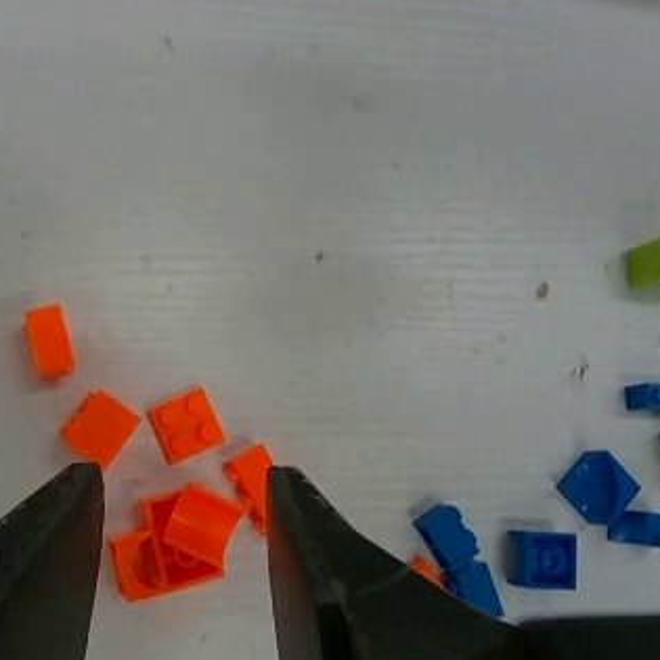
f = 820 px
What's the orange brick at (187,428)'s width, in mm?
16 millimetres.
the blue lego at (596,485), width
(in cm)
1.8 centimetres.
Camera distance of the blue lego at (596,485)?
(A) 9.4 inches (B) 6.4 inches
(A)
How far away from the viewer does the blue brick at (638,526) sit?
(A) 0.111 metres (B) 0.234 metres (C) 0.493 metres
(B)
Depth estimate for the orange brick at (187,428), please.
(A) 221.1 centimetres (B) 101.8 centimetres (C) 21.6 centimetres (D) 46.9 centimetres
(C)
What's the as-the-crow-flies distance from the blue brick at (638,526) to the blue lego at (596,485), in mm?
16 millimetres.
